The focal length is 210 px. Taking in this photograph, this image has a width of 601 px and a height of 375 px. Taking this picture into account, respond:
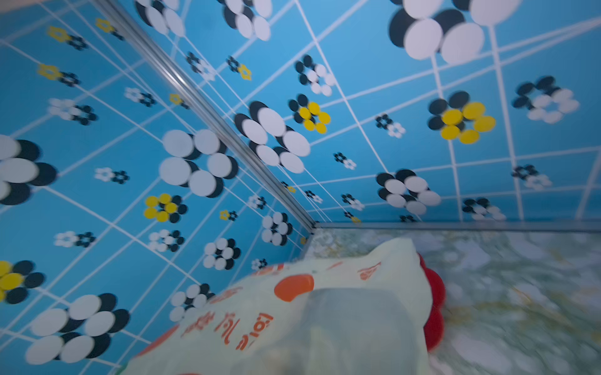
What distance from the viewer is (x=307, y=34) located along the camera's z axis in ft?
1.348

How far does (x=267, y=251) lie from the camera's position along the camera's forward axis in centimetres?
80.3

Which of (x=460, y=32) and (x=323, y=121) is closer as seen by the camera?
(x=460, y=32)

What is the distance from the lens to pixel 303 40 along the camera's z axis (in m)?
0.421

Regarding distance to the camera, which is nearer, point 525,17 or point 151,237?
point 525,17

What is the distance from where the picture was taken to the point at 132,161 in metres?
0.548

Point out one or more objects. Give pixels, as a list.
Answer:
- red flower-shaped plate [434, 312]

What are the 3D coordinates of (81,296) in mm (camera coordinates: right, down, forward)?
(-519, 236, 462)

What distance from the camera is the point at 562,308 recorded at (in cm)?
35.6

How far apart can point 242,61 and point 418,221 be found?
2.134ft

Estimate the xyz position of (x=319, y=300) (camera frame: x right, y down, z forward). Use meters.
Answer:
(0.001, 0.045, 0.084)

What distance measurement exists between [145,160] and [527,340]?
90.6 cm

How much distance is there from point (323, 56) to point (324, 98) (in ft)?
0.289

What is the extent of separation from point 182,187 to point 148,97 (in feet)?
0.829

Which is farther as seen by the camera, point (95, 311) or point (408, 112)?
point (95, 311)

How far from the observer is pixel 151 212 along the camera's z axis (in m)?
0.566

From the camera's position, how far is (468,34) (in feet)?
1.040

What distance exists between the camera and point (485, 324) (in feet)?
1.310
